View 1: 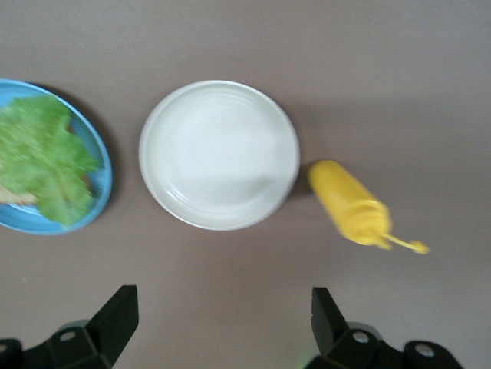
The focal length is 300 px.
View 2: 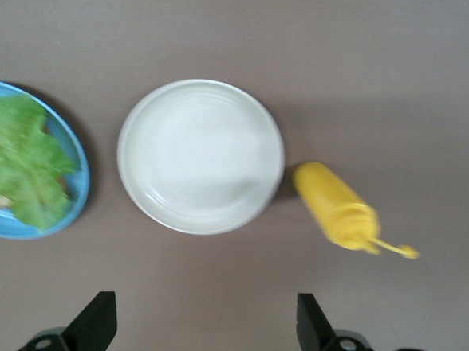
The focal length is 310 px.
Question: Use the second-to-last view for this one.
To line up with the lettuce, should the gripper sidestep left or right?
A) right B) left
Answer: B) left

